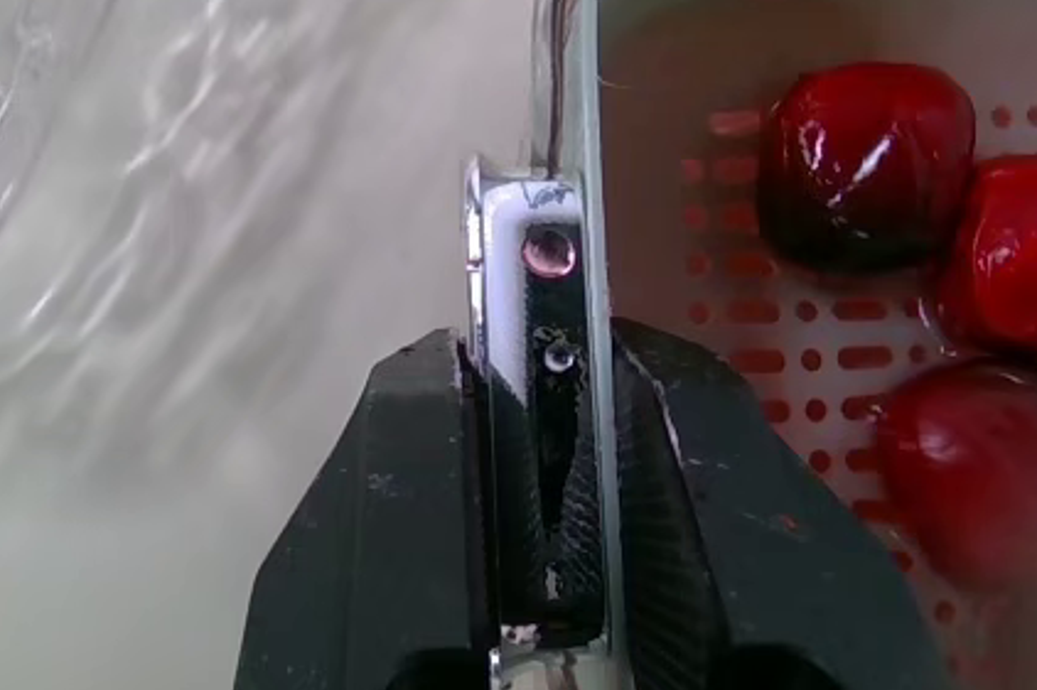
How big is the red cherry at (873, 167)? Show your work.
Real size ≈ 3.0 cm
Edge pixels: (759, 160), (970, 174)
Size in the image = sqrt((970 - 759)^2 + (174 - 160)^2) = 211 px
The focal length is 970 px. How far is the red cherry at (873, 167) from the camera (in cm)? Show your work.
Depth = focal length * real size / size in the image = 970 * 3.0 / 211 = 13.8 cm
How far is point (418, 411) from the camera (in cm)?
7.8
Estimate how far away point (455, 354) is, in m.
0.088
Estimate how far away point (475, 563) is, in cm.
6.3
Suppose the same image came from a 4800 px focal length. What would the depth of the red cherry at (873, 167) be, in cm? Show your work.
Depth = focal length * real size / size in the image = 4800 * 3.0 / 211 = 68.2 cm
